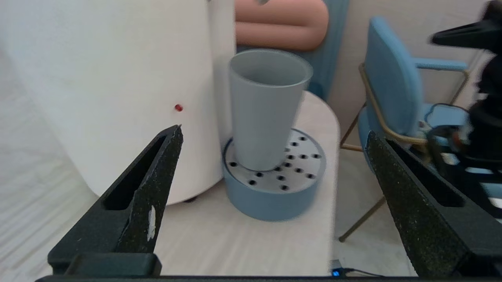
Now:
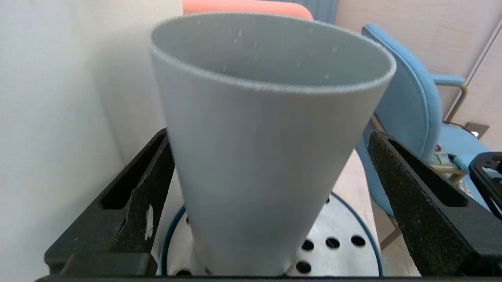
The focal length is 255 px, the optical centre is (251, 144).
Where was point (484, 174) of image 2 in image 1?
[434, 141]
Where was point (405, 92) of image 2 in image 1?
[393, 77]
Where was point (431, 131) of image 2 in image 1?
[413, 110]
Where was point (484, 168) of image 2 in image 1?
[435, 136]
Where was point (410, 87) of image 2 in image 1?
[397, 72]
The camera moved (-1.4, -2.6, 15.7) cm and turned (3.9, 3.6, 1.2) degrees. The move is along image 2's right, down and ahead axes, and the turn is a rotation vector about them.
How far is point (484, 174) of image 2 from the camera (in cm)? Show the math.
Match in image 1: (434, 141)
Lens distortion: small
Without the rotation = (434, 141) rotated by (-3.9, -3.6, -1.2) degrees = (411, 155)
Parallax in x = 411 − 484 = -73 px
Pixels from centre = 411 − 251 = 160 px
Depth = (focal length × move right − pixels from centre × move ahead) ÷ parallax = (255 × (-1.4) − 160 × 15.7) ÷ (-73) = (-357 − 2512) ÷ (-73) = -2869 ÷ (-73) = 39.3 cm
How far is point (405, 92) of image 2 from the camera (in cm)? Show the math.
Match in image 1: (393, 77)
Lens distortion: small
Without the rotation = (393, 77) rotated by (-3.9, -3.6, -1.2) degrees = (370, 94)
Parallax in x = 370 − 405 = -35 px
Pixels from centre = 370 − 251 = 119 px
Depth = (focal length × move right − pixels from centre × move ahead) ÷ parallax = (255 × (-1.4) − 119 × 15.7) ÷ (-35) = (-357 − 1868.3) ÷ (-35) = -2225.3 ÷ (-35) = 63.6 cm
